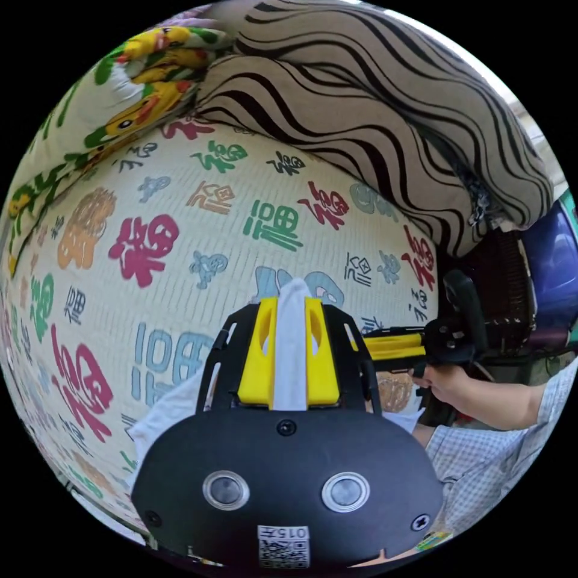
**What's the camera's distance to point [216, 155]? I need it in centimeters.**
about 25.6cm

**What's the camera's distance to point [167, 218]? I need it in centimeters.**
about 21.2cm

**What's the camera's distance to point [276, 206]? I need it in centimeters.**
about 28.0cm

